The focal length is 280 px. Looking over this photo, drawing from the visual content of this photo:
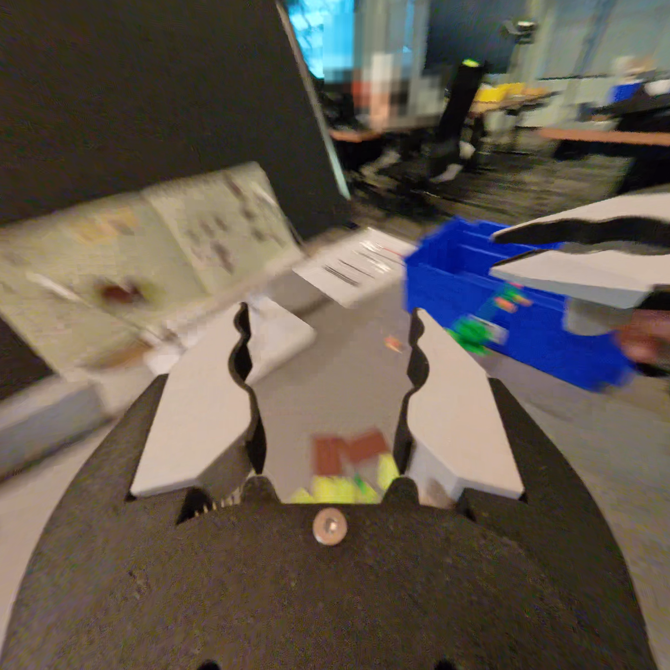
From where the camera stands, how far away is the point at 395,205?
8.920 feet

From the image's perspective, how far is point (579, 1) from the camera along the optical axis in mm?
4265

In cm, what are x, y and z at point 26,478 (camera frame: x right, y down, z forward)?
(-34.9, 16.3, 31.7)

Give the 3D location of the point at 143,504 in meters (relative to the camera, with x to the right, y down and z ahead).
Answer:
(-0.039, 0.034, 0.057)

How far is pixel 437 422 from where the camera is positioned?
0.075m

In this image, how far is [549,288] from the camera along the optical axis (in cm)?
15.1

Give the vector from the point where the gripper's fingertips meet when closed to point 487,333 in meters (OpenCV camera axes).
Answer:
(0.183, 0.013, 0.184)

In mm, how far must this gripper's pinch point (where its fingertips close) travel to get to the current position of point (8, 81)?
296

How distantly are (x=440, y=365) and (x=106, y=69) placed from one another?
14.11 inches

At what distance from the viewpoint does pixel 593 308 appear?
15.8 cm

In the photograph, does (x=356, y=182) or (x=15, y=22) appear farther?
(x=356, y=182)

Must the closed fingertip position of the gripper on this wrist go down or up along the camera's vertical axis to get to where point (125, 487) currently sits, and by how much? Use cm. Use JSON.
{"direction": "down", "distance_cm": 4.7}

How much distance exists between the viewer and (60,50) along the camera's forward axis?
22.0 centimetres

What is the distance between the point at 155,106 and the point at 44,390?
42.1cm

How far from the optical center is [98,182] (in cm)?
24.0

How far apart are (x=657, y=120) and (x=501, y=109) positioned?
2.534m

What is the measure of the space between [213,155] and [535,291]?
0.490m

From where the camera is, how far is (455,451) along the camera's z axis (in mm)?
67

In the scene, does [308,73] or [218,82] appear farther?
[308,73]

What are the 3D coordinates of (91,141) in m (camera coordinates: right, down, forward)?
(-0.204, -0.162, 0.235)

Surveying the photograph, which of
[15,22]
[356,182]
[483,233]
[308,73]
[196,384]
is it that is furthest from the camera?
[356,182]

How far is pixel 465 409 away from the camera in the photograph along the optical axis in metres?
0.078

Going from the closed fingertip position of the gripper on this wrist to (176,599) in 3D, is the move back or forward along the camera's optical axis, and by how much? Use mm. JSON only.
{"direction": "back", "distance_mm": 111}

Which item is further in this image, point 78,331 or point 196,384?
point 78,331

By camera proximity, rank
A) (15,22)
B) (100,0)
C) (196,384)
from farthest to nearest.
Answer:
1. (100,0)
2. (15,22)
3. (196,384)

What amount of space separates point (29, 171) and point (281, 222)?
0.717 feet

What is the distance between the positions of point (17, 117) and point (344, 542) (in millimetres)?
347
